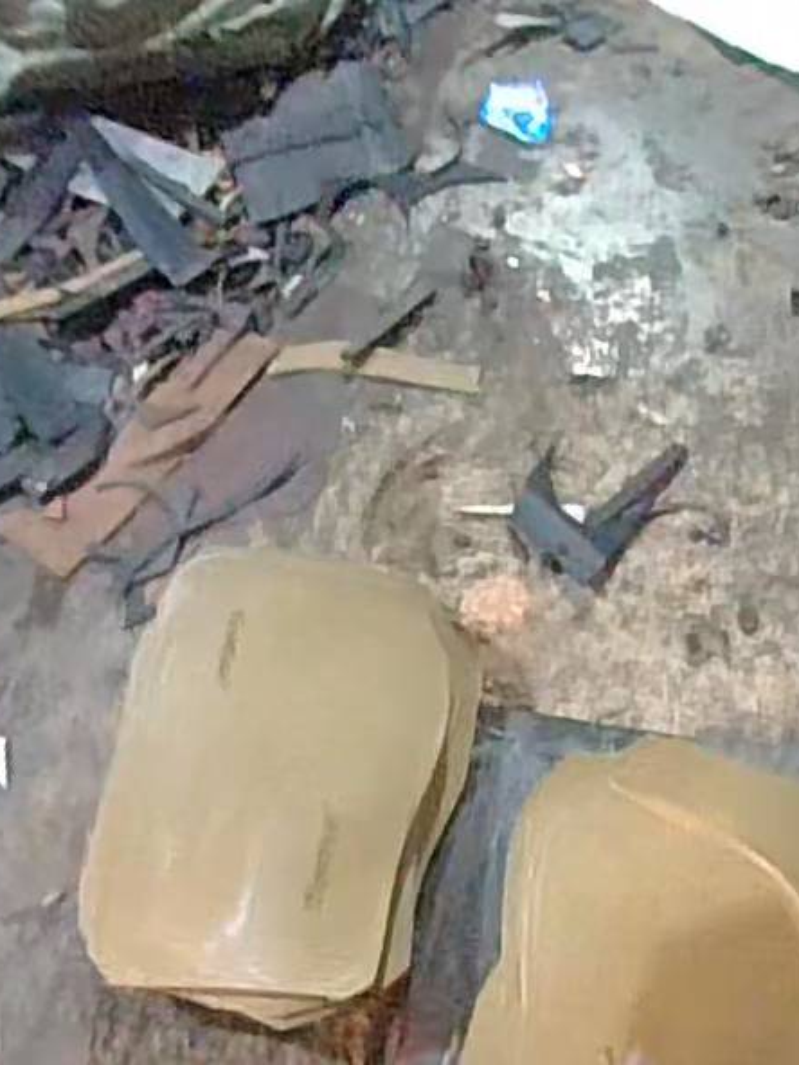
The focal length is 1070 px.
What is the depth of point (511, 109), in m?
1.041
